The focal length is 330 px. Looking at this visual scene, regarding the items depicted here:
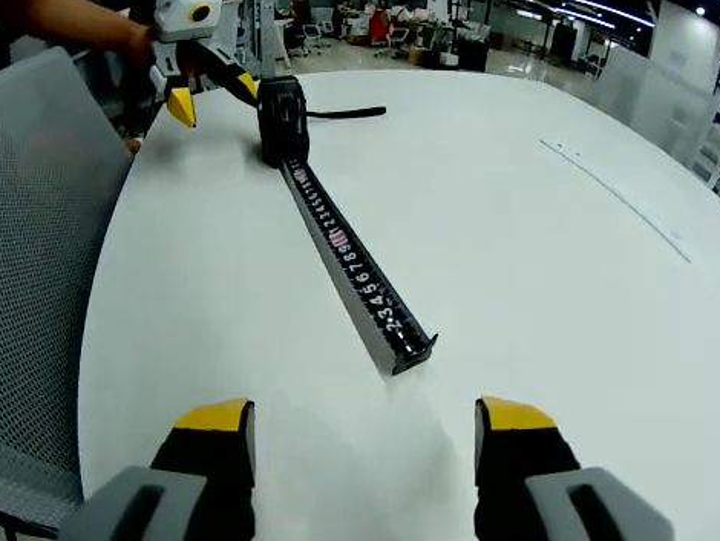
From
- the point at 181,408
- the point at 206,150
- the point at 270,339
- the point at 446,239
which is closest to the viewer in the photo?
the point at 181,408

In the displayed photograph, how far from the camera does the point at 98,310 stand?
7.03 inches

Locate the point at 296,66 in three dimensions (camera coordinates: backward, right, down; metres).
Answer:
(-3.502, -0.837, -2.594)

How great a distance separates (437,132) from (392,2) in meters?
6.367

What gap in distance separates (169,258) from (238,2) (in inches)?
50.80

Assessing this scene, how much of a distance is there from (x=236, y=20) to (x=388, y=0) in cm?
541.5

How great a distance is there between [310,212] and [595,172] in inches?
16.11

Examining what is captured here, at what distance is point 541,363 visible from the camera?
171 mm

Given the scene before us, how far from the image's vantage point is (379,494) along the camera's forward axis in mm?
124

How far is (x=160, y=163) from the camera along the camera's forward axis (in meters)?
0.324

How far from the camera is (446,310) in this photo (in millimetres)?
199

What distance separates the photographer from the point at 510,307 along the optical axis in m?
0.201

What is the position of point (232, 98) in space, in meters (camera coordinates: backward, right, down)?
(-0.496, -0.236, -0.307)

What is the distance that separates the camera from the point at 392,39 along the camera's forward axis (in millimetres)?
4094

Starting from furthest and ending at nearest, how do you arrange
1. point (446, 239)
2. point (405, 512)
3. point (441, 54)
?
1. point (441, 54)
2. point (446, 239)
3. point (405, 512)

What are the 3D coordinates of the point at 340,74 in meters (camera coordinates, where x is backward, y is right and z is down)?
(-0.616, -0.045, -0.428)

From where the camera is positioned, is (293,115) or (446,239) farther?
(293,115)

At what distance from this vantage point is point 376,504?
0.395ft

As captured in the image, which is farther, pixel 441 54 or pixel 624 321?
pixel 441 54

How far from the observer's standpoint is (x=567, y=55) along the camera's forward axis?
4.122m

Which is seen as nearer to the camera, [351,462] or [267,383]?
[351,462]

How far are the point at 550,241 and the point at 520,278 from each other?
6.6 centimetres

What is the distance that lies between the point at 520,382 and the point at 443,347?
0.051m
